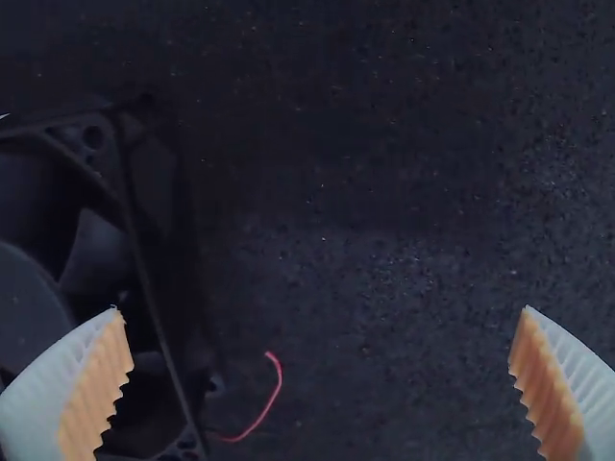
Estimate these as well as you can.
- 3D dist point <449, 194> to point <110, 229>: 7.8 cm.
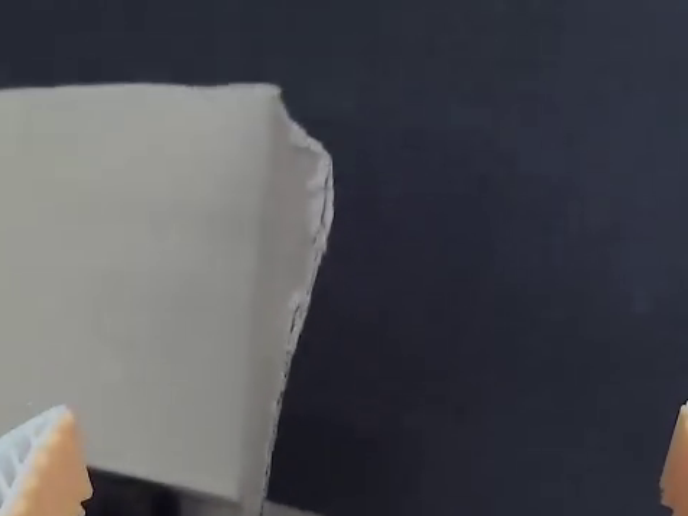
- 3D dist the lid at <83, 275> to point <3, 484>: 14.8 cm.
